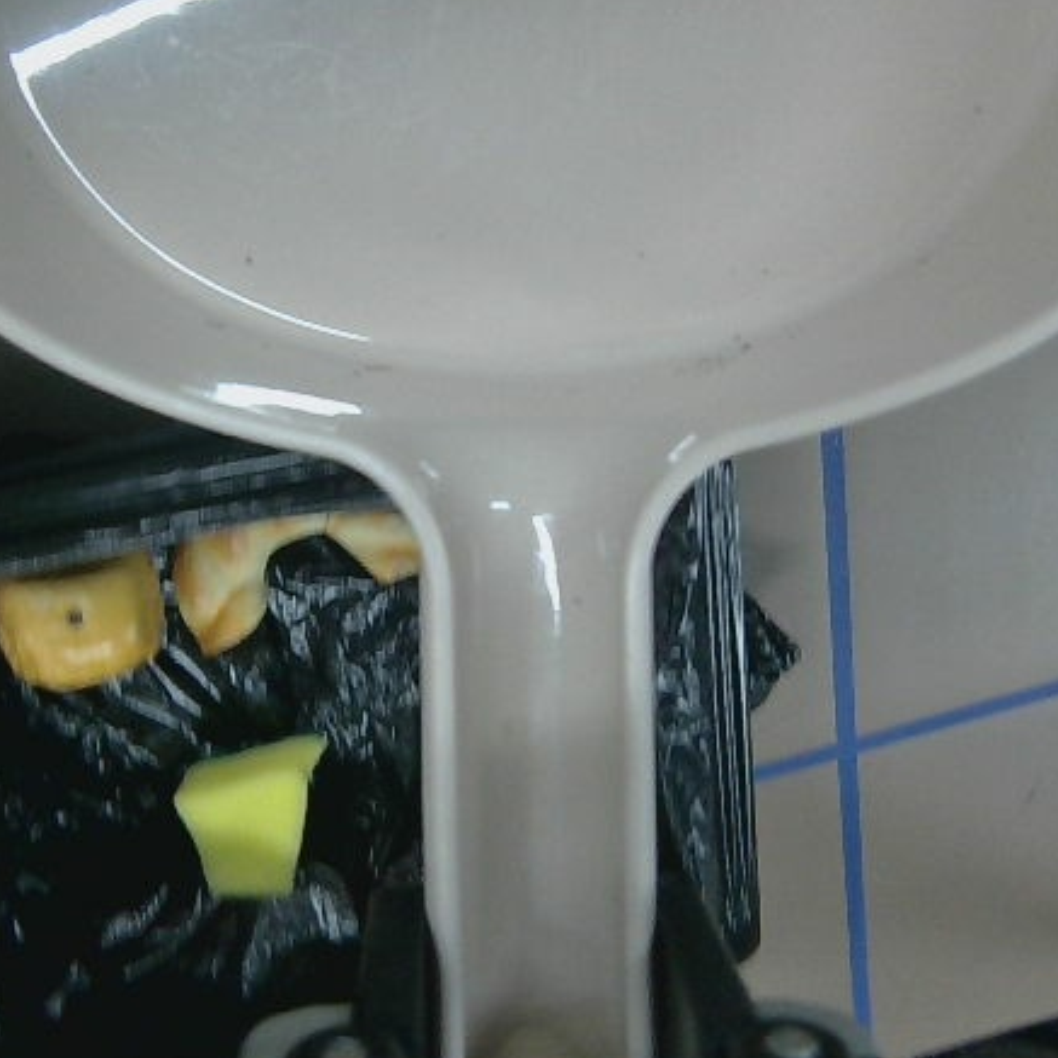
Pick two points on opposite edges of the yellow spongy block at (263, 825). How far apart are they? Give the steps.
Real span ≈ 6.0 cm
Endpoints: (244, 752), (282, 895)
Span in the image = sqrt((282 - 244)^2 + (895 - 752)^2) = 148 px
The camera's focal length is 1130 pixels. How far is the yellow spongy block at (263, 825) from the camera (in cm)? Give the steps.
Depth = focal length * real span / span in the image = 1130 * 6.0 / 148 = 45.8 cm
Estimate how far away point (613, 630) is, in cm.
14.8
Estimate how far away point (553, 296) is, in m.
0.203
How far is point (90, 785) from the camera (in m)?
0.442
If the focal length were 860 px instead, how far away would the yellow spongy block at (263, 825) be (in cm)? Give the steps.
Depth = focal length * real span / span in the image = 860 * 6.0 / 148 = 34.9 cm
